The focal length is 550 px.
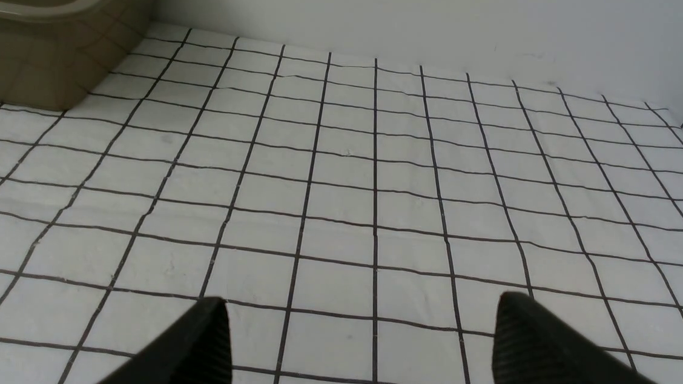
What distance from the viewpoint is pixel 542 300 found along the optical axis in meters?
0.350

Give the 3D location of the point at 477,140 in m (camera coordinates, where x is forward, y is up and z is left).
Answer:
(0.503, 0.047, -0.125)

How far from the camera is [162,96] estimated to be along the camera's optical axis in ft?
1.590

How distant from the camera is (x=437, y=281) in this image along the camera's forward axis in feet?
1.142

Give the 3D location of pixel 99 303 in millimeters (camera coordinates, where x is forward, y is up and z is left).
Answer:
(297, -60, 130)

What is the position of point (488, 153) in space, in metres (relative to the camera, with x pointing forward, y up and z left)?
(0.488, 0.034, -0.131)

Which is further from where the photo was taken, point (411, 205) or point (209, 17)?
point (209, 17)

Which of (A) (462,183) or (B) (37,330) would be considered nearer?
(B) (37,330)

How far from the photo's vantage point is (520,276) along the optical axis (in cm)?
36.4

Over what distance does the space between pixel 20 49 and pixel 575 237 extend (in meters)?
0.422

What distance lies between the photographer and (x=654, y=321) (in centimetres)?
35.0

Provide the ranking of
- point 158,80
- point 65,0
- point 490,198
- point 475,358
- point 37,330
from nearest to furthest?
point 37,330 → point 475,358 → point 490,198 → point 158,80 → point 65,0

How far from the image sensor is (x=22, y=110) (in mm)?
433

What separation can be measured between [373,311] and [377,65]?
1.151ft

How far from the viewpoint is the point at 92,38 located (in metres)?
0.436

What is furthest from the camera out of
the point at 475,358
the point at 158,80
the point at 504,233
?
the point at 158,80

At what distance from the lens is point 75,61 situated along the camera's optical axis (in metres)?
0.424

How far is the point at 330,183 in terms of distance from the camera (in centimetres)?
41.8

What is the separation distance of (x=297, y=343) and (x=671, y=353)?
226mm

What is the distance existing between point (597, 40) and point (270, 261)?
17.79 inches

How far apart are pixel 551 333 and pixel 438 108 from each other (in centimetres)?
46.5

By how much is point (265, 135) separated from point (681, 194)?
363mm
